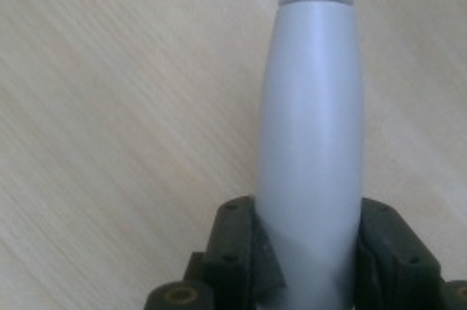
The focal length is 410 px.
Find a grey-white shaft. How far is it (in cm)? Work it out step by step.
Position in the image: (309, 165)
Endpoints: (256, 201), (359, 201)
Apparent size = 359 - 256 = 103 px
True size ≈ 2.3 cm
Depth = focal length · true size / apparent size = 410 · 2.3 / 103 = 9.2 cm
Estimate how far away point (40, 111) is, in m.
0.142
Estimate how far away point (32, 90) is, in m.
0.142
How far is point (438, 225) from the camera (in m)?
0.142
